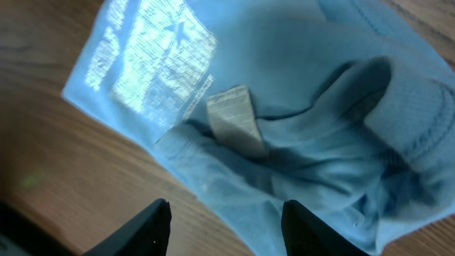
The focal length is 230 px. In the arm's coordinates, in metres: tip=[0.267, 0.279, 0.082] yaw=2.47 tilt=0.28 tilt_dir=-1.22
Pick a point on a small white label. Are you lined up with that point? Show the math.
Small white label: at (229, 107)
Where the gripper would land: (252, 144)
Offset right in the image: about -0.018 m
Offset up in the image: about 0.026 m
Image right, in the arm's axes = (cos(yaw), sin(yaw)) = (cos(2.47), sin(2.47)) = (-0.783, 0.622)
Image up, in the arm's axes = (-sin(yaw), cos(yaw)) = (-0.622, -0.783)
Move = offset right * image right + offset up * image up = -0.018 * (-0.783, 0.622) + 0.026 * (-0.622, -0.783) = (-0.002, -0.032) m
New position = tip + move = (0.267, 0.279) + (-0.002, -0.032) = (0.265, 0.247) m
Distance to move = sqrt((-0.002)^2 + (-0.032)^2) = 0.032 m
Lined up (within 0.02 m)? 0.032 >= 0.02, so no
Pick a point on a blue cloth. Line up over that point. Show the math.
Blue cloth: at (348, 80)
Where the gripper would land: (252, 144)
Offset right in the image: about 0.057 m
Offset up in the image: about 0.048 m
Image right, in the arm's axes = (cos(yaw), sin(yaw)) = (cos(2.47), sin(2.47)) = (-0.783, 0.622)
Image up, in the arm's axes = (-sin(yaw), cos(yaw)) = (-0.622, -0.783)
Move = offset right * image right + offset up * image up = 0.057 * (-0.783, 0.622) + 0.048 * (-0.622, -0.783) = (-0.074, -0.002) m
New position = tip + move = (0.267, 0.279) + (-0.074, -0.002) = (0.193, 0.277) m
Distance to move = sqrt((-0.074)^2 + (-0.002)^2) = 0.074 m
Already lined up (within 0.02 m)? 0.074 >= 0.02, so no
